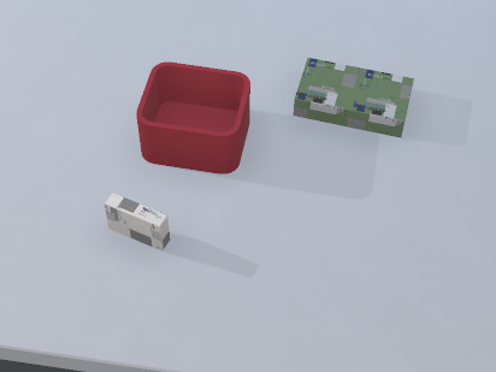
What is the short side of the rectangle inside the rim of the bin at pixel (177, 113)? 88 mm
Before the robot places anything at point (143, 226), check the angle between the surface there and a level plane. 89 degrees
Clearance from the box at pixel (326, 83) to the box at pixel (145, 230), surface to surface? 226 mm
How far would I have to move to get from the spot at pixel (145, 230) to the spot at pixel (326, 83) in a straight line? 292 mm
